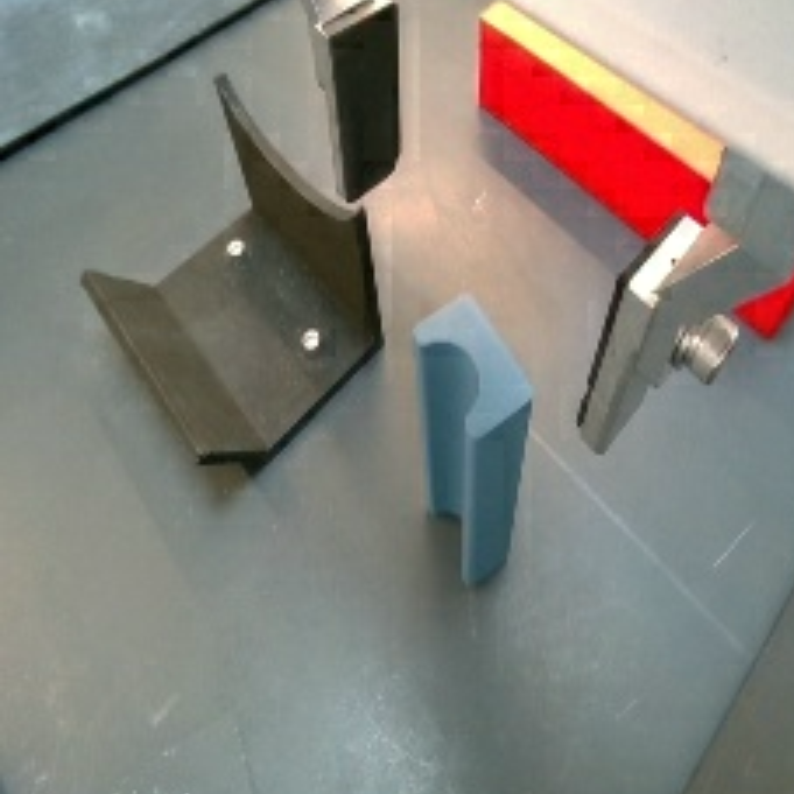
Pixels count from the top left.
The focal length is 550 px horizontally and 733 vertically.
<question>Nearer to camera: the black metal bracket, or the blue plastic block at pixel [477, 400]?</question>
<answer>blue plastic block</answer>
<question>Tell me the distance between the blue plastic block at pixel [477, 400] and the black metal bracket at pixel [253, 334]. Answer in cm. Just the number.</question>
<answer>17.8</answer>
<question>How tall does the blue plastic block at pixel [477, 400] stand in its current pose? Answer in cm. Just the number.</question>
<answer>10.0</answer>
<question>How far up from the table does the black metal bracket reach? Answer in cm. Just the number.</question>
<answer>6.3</answer>
